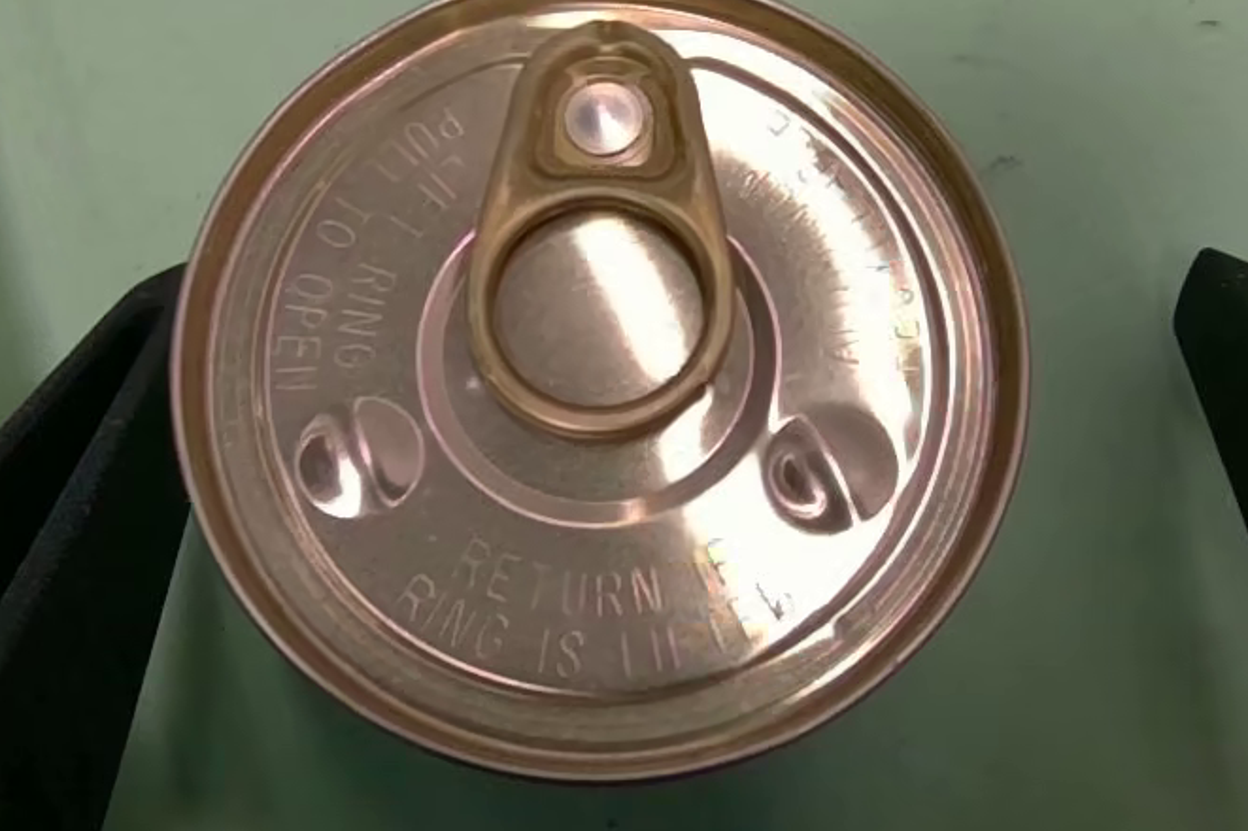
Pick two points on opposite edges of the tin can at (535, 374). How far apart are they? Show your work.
Actual size ≈ 6.6 cm
Edge pixels: (172, 374), (1026, 374)
Apparent size = 1026 - 172 = 854 px
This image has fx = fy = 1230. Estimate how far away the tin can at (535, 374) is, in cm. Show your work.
Distance = focal length * actual size / apparent size = 1230 * 6.6 / 854 = 9.5 cm
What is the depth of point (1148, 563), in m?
0.12
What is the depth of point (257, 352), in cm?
9.7
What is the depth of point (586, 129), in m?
0.10
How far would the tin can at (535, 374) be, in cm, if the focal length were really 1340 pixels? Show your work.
Distance = focal length * actual size / apparent size = 1340 * 6.6 / 854 = 10.4 cm
